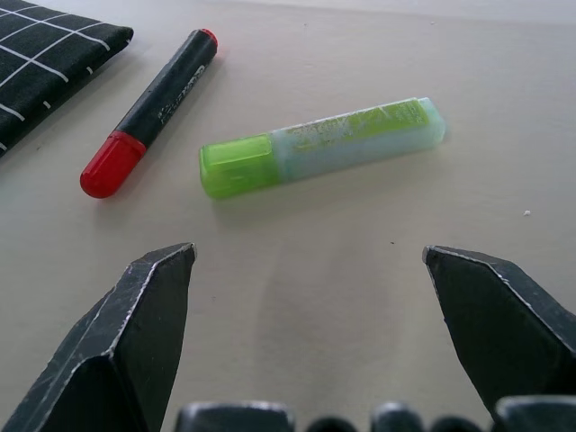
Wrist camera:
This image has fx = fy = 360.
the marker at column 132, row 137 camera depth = 17 cm.
